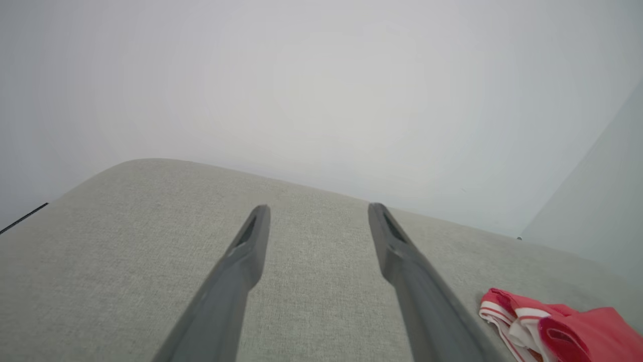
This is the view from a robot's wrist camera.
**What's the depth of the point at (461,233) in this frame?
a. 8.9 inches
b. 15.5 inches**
b. 15.5 inches

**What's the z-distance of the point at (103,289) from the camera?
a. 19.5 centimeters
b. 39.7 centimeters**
a. 19.5 centimeters

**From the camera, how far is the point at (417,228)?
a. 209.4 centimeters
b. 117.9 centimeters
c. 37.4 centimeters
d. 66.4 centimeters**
c. 37.4 centimeters

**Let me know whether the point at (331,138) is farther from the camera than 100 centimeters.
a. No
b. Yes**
a. No

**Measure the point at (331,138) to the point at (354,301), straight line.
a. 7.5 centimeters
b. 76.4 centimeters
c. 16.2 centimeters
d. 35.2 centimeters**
d. 35.2 centimeters

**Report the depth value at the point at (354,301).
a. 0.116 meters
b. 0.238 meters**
b. 0.238 meters

